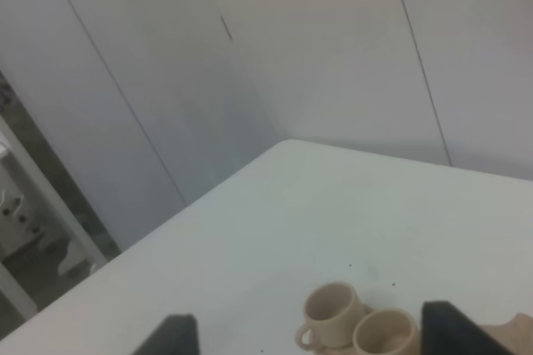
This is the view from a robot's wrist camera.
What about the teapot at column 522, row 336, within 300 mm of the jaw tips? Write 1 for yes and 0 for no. 0
